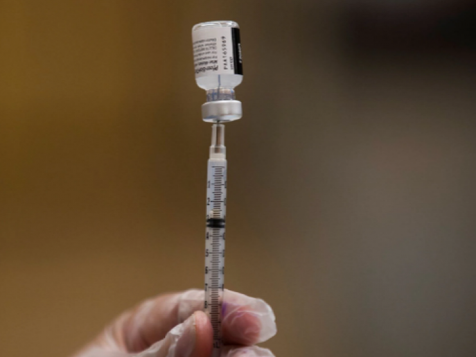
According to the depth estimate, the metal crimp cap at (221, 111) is 225 mm from the camera.
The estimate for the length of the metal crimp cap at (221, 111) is 13 mm.
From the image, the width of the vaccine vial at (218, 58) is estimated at 16 mm.
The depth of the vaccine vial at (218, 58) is 226 mm.
